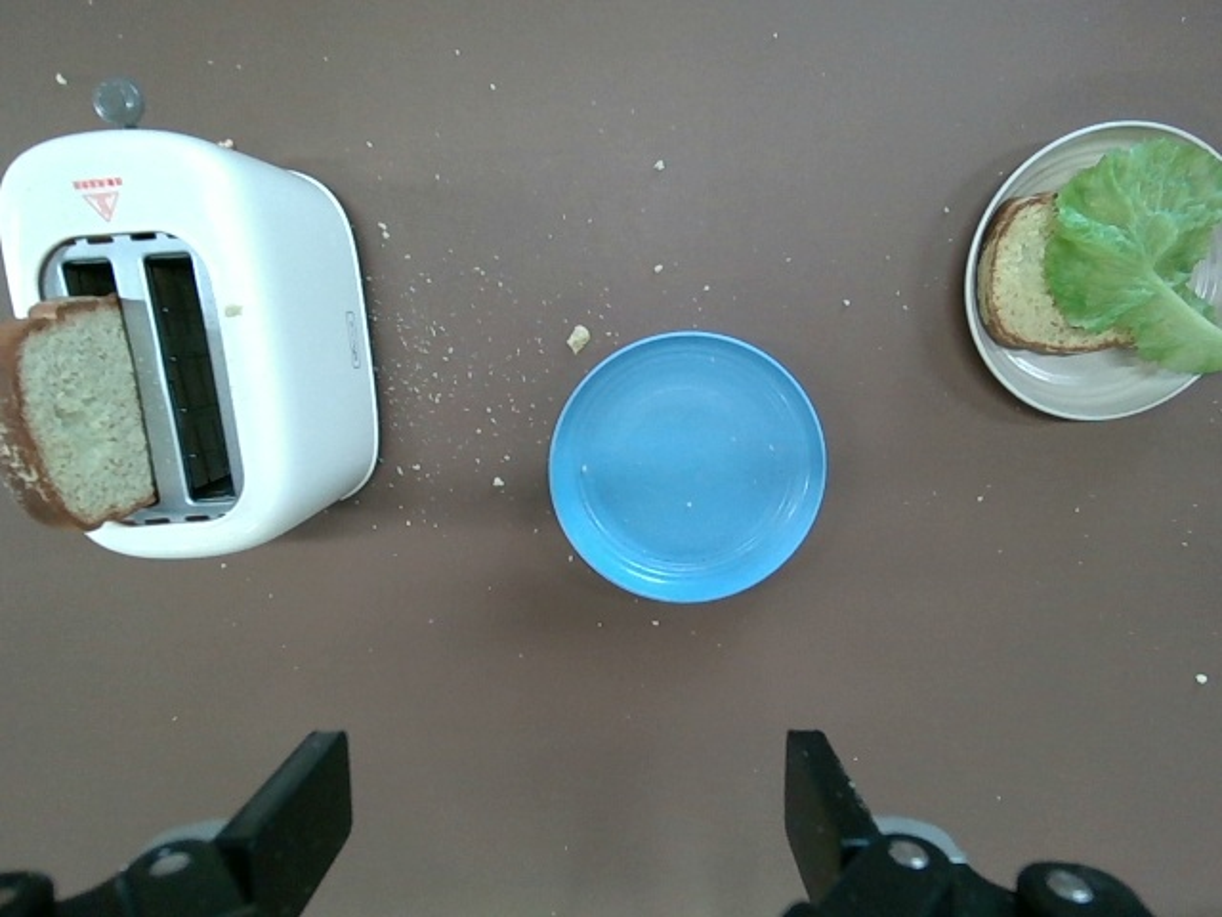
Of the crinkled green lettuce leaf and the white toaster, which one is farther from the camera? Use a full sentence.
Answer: From the camera's viewpoint, the farther of the white toaster and the crinkled green lettuce leaf is the crinkled green lettuce leaf.
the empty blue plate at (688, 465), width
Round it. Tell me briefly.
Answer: The empty blue plate at (688, 465) measures 8 in across.
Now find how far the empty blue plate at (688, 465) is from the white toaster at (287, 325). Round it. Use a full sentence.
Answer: The segment joining the white toaster and the empty blue plate at (688, 465) has a length of 11 in.
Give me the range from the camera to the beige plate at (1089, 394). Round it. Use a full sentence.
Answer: In camera coordinates, the beige plate at (1089, 394) has a depth of 21 in.
